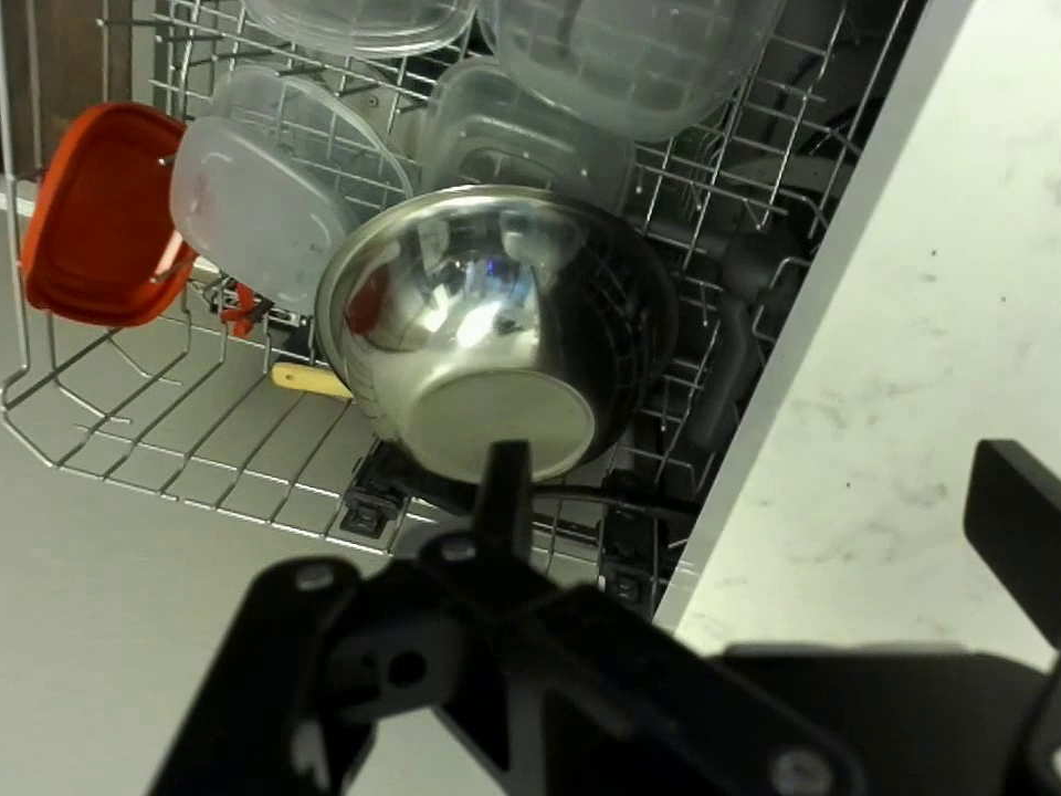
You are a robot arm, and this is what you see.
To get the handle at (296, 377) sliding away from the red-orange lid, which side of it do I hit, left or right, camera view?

left

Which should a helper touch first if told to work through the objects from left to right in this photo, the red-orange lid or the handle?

the red-orange lid

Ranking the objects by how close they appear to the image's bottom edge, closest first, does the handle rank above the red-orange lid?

yes

